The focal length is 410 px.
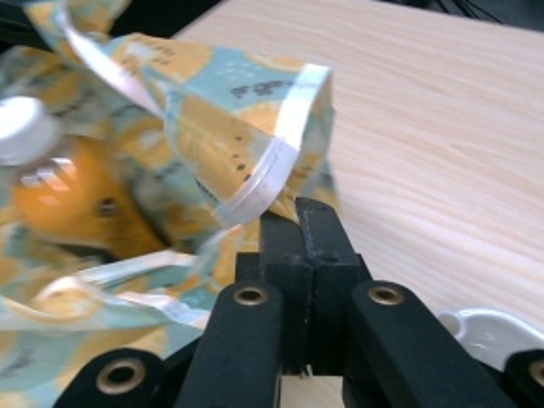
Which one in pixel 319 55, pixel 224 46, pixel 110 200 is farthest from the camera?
pixel 224 46

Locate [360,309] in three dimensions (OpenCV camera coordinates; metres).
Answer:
(0.015, 0.018, 0.070)

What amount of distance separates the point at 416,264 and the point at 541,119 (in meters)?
0.17

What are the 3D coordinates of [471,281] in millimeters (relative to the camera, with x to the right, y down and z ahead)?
(126, 49, 262)

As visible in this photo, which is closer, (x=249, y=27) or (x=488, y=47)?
(x=488, y=47)

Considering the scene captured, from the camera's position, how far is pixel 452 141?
1.092 ft

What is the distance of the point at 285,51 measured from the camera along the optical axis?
1.511ft

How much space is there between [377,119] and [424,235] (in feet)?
0.41

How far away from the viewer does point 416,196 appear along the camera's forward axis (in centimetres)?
30.8

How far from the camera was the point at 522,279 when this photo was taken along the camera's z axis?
0.843ft

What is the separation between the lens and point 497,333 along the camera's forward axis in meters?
0.21

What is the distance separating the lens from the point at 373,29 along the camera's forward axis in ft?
1.48

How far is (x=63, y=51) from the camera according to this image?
8.33 inches

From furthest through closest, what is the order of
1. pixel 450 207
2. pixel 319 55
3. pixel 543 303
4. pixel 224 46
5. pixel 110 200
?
pixel 224 46
pixel 319 55
pixel 450 207
pixel 543 303
pixel 110 200

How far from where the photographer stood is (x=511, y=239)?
0.27 meters

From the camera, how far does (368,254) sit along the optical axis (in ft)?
0.94

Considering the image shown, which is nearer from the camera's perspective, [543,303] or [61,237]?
[61,237]

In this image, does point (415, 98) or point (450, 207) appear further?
point (415, 98)

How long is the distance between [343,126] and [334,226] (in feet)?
0.93

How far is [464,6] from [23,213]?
5.523 ft

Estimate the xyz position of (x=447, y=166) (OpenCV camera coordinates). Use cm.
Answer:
(13.4, -2.9, 31.9)

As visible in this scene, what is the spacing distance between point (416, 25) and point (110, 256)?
0.39 m

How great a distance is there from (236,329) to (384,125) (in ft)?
1.07
